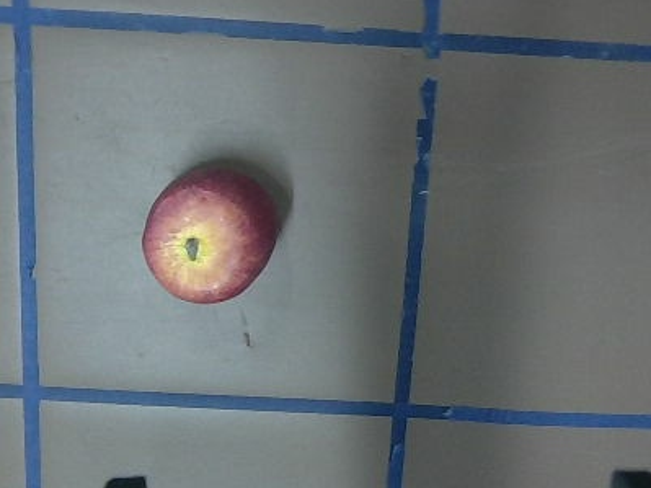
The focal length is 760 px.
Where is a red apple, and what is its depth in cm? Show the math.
Pixel: (211, 227)
Endpoints: (161, 283), (259, 185)
Size in the image = √((259 − 161)² + (283 − 185)²) = 139 px
Physical size ≈ 7.8 cm
Depth = focal length × physical size / size in the image = 760 × 7.8 / 139 = 42.6 cm
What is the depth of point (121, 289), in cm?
47.4
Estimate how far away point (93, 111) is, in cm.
44.8
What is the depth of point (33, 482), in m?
0.504
